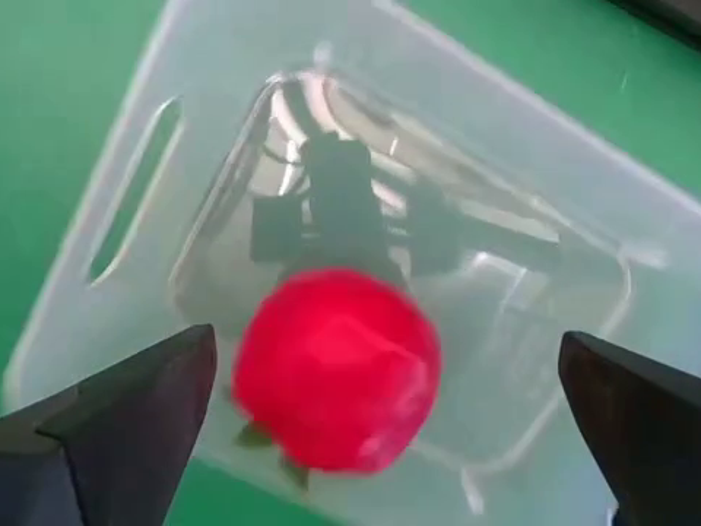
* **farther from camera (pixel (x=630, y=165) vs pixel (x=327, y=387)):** pixel (x=630, y=165)
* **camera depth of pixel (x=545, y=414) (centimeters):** 21.5
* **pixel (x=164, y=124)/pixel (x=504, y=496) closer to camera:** pixel (x=164, y=124)
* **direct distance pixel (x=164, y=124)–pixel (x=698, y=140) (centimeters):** 21.2
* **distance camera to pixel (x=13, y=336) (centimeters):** 20.0
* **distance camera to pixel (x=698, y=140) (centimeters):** 18.9
